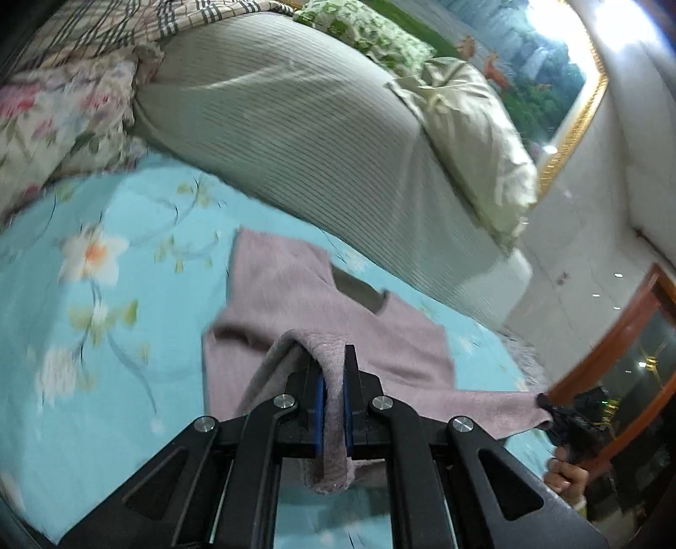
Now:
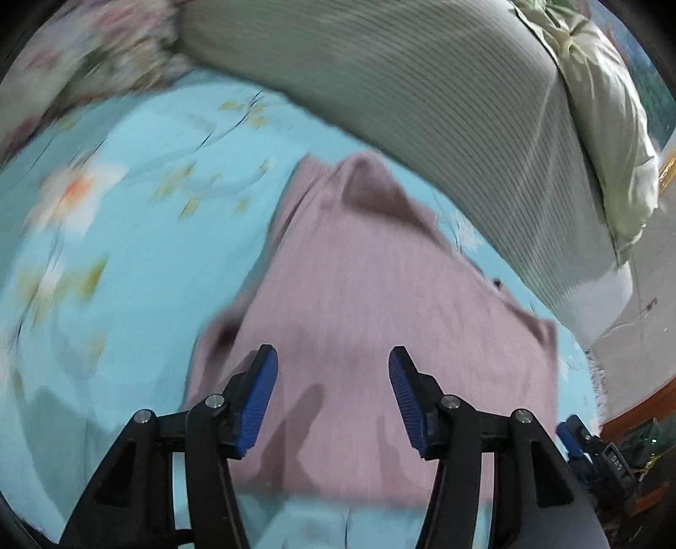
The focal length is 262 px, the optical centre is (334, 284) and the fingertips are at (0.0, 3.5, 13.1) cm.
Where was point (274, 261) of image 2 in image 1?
[236, 295]
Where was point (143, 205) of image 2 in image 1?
[148, 265]
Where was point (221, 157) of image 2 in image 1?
[188, 230]
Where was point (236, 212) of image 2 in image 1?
[207, 267]
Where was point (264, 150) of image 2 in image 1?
[214, 224]
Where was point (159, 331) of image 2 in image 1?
[180, 340]
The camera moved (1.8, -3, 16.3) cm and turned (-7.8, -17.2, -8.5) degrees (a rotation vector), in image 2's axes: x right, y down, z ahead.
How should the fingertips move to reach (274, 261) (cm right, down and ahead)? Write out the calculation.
Match in image 1: (236, 295)
Lens distortion: too large to triangulate
Depth by eye: about 18.9 cm
Right of the camera = (x - centre x) * depth / focal length = (274 - 334) * 18.9 / 262 = -4.3 cm
Down from the camera = (y - centre y) * depth / focal length = (261 - 284) * 18.9 / 262 = -1.7 cm
Offset = (right, down, depth) - fingertips = (-4.3, -1.7, 18.9) - (0.0, 3.5, 13.1) = (-4.3, -5.2, 5.8) cm
Is that point where the fingertips would close? no
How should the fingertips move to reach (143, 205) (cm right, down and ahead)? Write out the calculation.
Match in image 1: (148, 265)
Lens distortion: large, but it has little effect on this depth
With the camera's turn undone = (148, 265) rotated by (7.8, 17.2, 8.5) degrees = (252, 215)
Parallax in x = 252 - 143 = 109 px
Pixels from centre = 252 - 334 = -82 px
Depth = (focal length * move right - pixels from centre * move ahead) / parallax = (262 * 1.8 - (-82) * 16.3) / 109 = (471.6 - (-1336.6)) / 109 = 1808.2 / 109 = 16.6 cm
Right of the camera: about -15.8 cm
Down from the camera: about -6.6 cm
Offset = (right, down, depth) - fingertips = (-15.8, -6.6, 16.6) - (0.0, 3.5, 13.1) = (-15.8, -10.1, 3.5) cm
Is that point where the fingertips would close? no
